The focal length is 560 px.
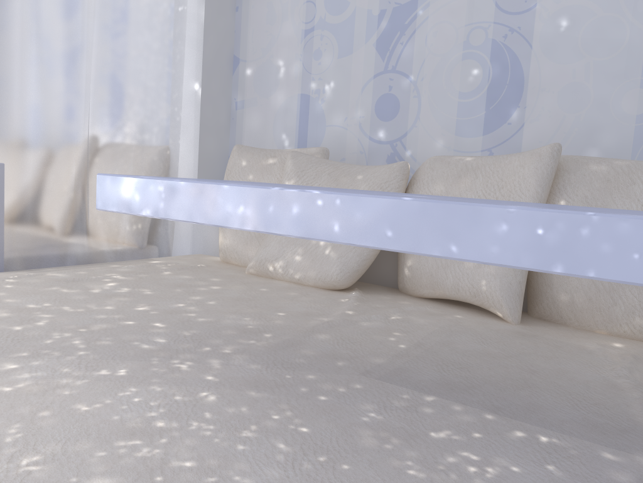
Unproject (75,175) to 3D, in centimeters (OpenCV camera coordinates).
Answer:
(-95, -26, 215)

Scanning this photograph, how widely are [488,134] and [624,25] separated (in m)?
0.53

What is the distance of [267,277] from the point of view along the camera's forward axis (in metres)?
2.02

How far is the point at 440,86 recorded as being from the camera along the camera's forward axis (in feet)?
6.91

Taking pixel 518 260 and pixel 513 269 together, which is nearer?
pixel 518 260

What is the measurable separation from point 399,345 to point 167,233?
1.57 m

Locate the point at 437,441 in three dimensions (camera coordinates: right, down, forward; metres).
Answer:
(0.17, 0.29, 0.81)

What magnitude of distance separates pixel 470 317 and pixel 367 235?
3.20 ft

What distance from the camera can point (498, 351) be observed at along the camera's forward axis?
126 cm

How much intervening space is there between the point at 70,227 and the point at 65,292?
672 millimetres

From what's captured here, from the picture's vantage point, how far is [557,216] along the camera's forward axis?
1.86 feet

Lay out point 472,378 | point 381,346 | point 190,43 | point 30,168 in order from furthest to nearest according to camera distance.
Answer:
point 190,43
point 30,168
point 381,346
point 472,378

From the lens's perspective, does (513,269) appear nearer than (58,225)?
Yes

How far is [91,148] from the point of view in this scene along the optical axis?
7.22 ft

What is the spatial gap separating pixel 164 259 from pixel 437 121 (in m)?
1.22

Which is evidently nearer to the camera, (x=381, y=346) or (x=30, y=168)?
(x=381, y=346)

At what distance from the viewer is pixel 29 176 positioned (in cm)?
201

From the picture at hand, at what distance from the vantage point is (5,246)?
1.96m

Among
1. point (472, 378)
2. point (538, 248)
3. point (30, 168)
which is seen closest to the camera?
point (538, 248)

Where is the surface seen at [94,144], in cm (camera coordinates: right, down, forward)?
(-90, -38, 221)

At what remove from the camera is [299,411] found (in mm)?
856

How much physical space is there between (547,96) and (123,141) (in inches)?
64.7

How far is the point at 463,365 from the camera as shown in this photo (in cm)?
115
